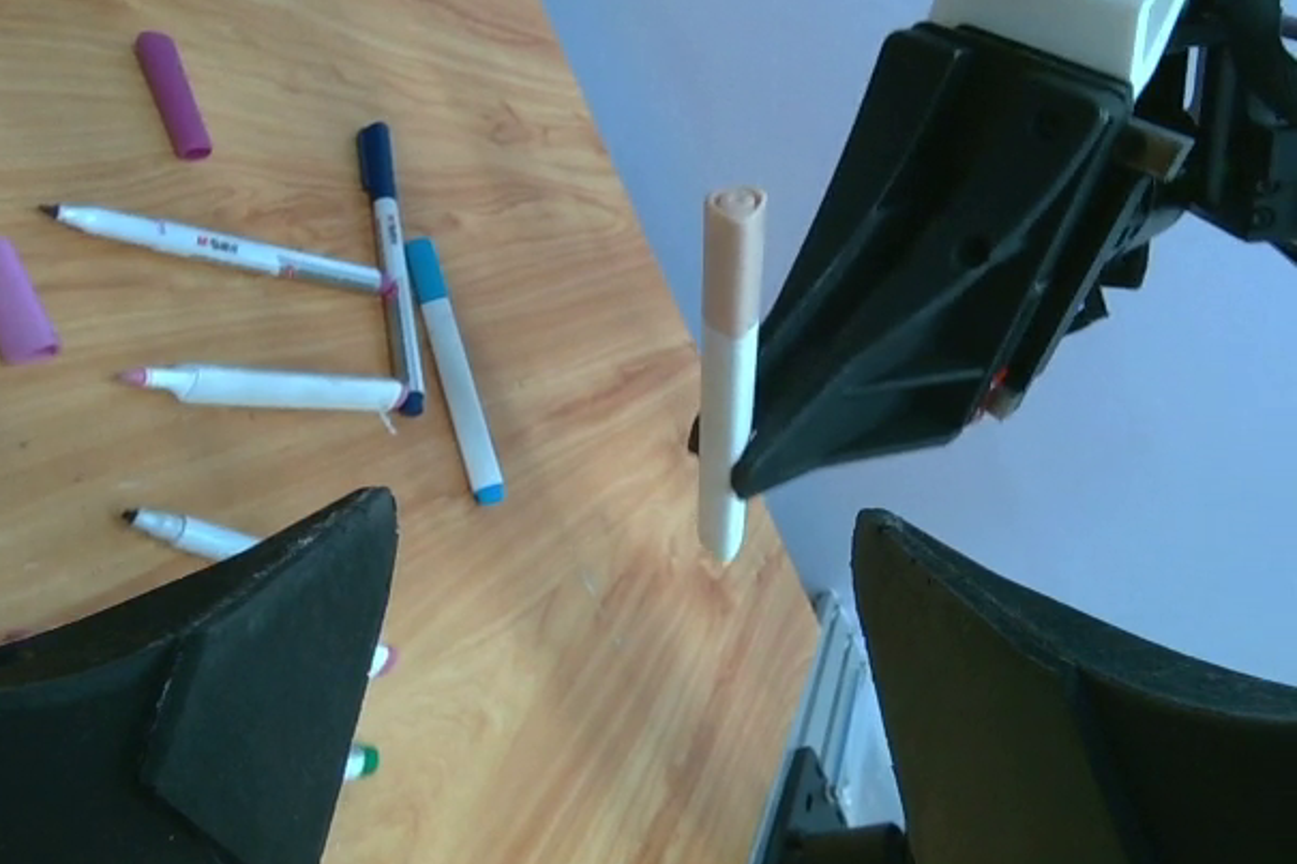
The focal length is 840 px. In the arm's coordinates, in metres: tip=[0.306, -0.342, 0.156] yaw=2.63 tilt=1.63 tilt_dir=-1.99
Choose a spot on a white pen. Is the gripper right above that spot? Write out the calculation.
White pen: pixel (170, 236)
Spot straight below the gripper: (144, 717)
Offset right in the image ≈ -0.063 m (measured parallel to the ground, though from here the point appears right of the landing spot)
Offset up in the image ≈ 0.125 m
Image right, in the arm's axes = (cos(yaw), sin(yaw)) = (cos(2.63), sin(2.63)) = (-0.872, 0.490)
Image up, in the arm's axes = (-sin(yaw), cos(yaw)) = (-0.490, -0.872)
Move = offset right · image right + offset up · image up = -0.063 · (-0.872, 0.490) + 0.125 · (-0.490, -0.872) = (-0.006, -0.140) m
New position = tip + move = (0.306, -0.342) + (-0.006, -0.140) = (0.300, -0.482) m
Length of the move = √((-0.006)² + (-0.140)²) = 0.140 m
Lined up (within 0.02 m)? 0.140 ≥ 0.02, so no
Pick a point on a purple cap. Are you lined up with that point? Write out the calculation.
Purple cap: pixel (13, 311)
Spot straight below the gripper: (144, 717)
Offset right in the image ≈ -0.080 m
Offset up in the image ≈ 0.069 m
Image right, in the arm's axes = (cos(yaw), sin(yaw)) = (cos(2.63), sin(2.63)) = (-0.872, 0.490)
Image up, in the arm's axes = (-sin(yaw), cos(yaw)) = (-0.490, -0.872)
Move = offset right · image right + offset up · image up = -0.080 · (-0.872, 0.490) + 0.069 · (-0.490, -0.872) = (0.036, -0.099) m
New position = tip + move = (0.306, -0.342) + (0.036, -0.099) = (0.342, -0.441) m
Length of the move = √(0.036² + (-0.099)²) = 0.105 m
Lined up (within 0.02 m)? 0.105 ≥ 0.02, so no
